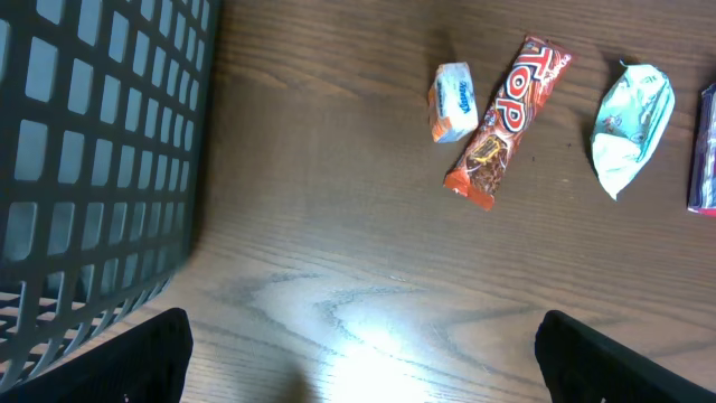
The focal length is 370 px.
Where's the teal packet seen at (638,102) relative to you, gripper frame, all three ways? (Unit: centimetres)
Along the gripper's own axes, the teal packet is offset from the fingertips by 24.5 cm to the right, 1.2 cm up and 25.4 cm forward.
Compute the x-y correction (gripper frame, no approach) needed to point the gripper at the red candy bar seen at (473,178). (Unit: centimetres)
The in-plane displacement from the gripper axis to the red candy bar seen at (473,178) amounts to 10.5 cm to the right and 5.7 cm down.
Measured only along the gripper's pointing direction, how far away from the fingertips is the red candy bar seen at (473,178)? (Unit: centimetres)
To be level with the red candy bar, the gripper must still advance 24.5 cm.
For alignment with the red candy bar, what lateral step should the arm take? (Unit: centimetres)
In the left-right direction, the red candy bar is displaced from the claw by 10.5 cm to the right.
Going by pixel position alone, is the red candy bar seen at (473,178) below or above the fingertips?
In the picture, the red candy bar seen at (473,178) is above the fingertips.
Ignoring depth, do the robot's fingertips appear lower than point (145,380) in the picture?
No.
